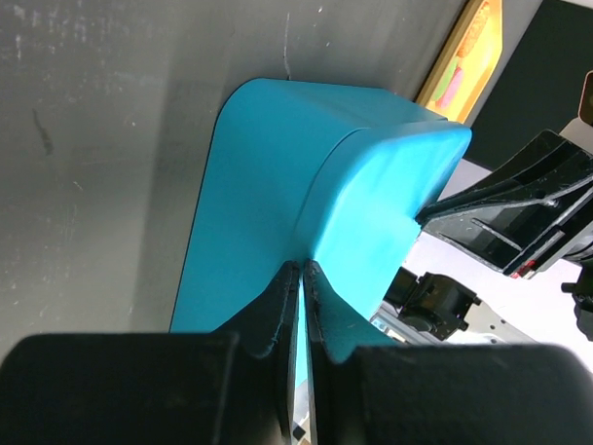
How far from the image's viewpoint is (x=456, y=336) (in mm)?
538

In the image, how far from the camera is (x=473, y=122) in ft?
2.27

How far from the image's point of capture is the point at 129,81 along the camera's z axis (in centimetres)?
11.8

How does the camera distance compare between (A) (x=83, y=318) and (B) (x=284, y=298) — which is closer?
(B) (x=284, y=298)

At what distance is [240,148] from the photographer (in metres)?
0.15

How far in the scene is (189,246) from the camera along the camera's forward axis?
0.19 metres

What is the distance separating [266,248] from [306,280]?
0.111 ft

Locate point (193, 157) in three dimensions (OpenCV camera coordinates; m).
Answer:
(-0.043, -0.027, 0.159)

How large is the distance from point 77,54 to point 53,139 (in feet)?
0.08

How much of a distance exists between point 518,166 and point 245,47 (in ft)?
0.75

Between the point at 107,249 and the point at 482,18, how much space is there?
0.37 m

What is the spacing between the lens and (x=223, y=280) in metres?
0.18

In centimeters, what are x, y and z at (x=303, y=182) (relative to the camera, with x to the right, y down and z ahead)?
(0.2, -1.5, 13.9)

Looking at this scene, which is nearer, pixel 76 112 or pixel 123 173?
pixel 76 112

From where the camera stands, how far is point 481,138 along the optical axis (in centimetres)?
69.3

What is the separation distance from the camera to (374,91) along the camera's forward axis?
24.2cm

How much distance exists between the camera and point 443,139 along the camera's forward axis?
0.680 ft

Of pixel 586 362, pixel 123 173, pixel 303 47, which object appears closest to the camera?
pixel 123 173

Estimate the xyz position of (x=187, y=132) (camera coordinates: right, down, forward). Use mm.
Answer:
(-43, -35, 148)

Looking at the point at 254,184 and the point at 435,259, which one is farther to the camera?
the point at 435,259

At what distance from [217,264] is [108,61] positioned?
0.317 feet

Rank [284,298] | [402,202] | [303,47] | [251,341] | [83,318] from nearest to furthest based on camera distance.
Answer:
[251,341]
[284,298]
[83,318]
[303,47]
[402,202]
